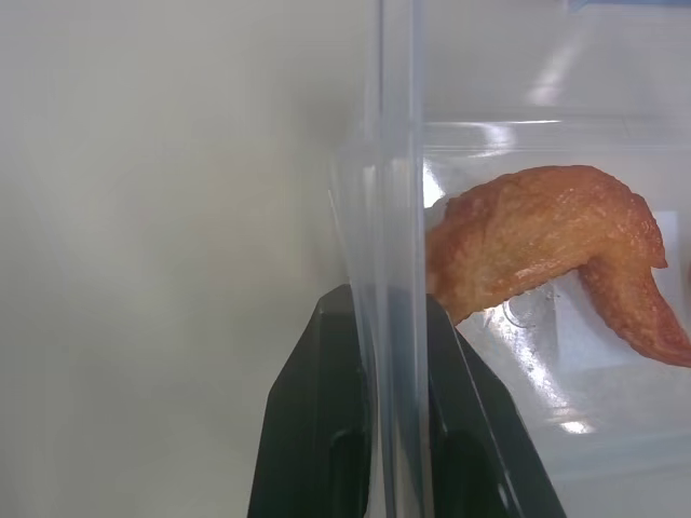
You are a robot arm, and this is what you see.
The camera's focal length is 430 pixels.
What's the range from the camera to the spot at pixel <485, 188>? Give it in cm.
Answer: 12.2
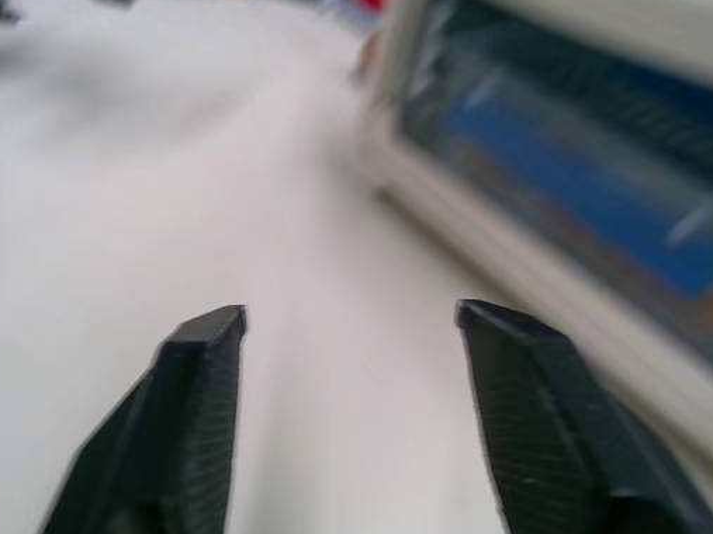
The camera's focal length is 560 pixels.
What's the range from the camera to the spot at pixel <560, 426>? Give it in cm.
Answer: 6.3
